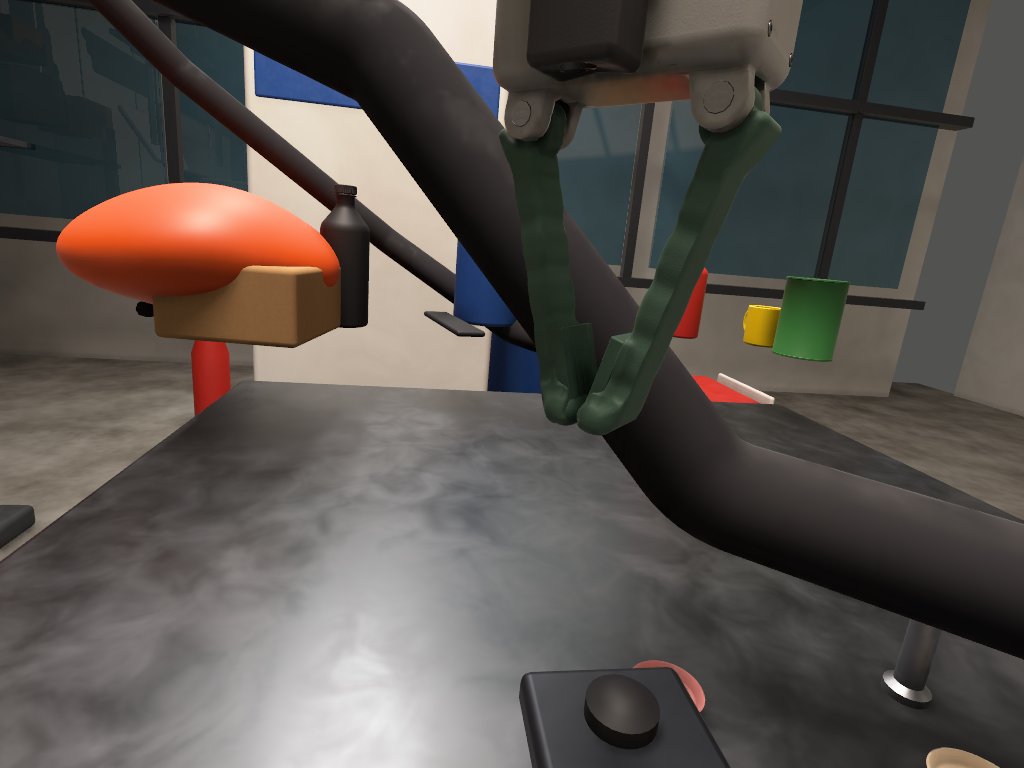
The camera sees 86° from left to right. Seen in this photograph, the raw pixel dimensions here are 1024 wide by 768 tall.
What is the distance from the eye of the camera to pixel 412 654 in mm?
379

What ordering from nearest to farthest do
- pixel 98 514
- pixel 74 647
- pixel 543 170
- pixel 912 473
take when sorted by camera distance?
pixel 543 170 → pixel 74 647 → pixel 98 514 → pixel 912 473

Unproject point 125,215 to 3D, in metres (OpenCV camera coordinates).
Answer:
(-0.454, -0.198, 0.642)

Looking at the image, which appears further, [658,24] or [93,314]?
[93,314]

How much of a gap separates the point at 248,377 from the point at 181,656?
3.910 meters

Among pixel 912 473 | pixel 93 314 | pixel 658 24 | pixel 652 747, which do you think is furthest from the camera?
pixel 93 314

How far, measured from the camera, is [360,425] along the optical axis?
0.823 m

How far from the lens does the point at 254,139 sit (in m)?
0.967

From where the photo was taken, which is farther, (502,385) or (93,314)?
(93,314)

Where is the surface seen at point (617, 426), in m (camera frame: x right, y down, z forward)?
(0.042, 0.017, 0.215)

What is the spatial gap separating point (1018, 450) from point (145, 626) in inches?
198.44

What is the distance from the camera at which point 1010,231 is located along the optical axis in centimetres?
496.5

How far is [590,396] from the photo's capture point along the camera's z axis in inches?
8.43

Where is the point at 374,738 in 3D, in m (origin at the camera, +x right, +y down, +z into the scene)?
(-0.079, 0.204, 0.314)

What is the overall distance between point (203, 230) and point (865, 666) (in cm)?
77.6

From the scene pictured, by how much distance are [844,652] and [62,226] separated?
4958 mm

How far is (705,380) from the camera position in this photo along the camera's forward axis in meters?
2.222

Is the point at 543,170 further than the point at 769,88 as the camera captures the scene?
Yes

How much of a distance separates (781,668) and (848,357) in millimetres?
5367

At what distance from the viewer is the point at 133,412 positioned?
301.1 centimetres

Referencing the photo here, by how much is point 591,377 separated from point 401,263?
2.987 ft

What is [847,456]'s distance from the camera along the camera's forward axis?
0.875 meters

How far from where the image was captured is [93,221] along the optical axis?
25.58 inches
